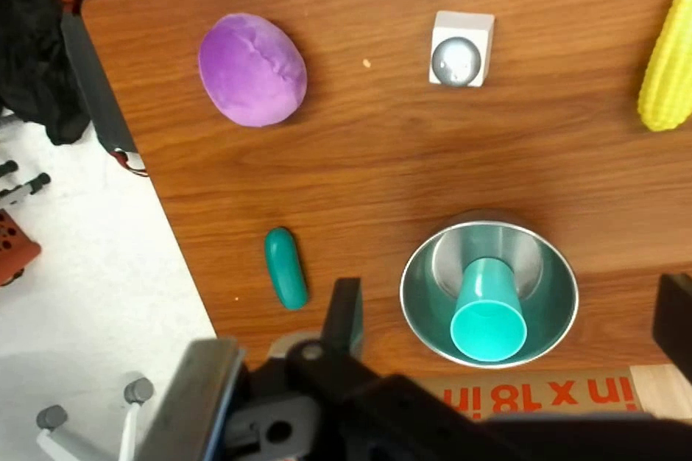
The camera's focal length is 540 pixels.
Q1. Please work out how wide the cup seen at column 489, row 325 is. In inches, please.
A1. 1.8

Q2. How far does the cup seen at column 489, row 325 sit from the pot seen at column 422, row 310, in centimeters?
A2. 6.2

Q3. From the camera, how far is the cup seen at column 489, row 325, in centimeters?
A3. 35.6

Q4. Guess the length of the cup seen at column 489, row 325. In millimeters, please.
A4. 76

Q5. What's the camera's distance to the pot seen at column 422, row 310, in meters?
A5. 0.399

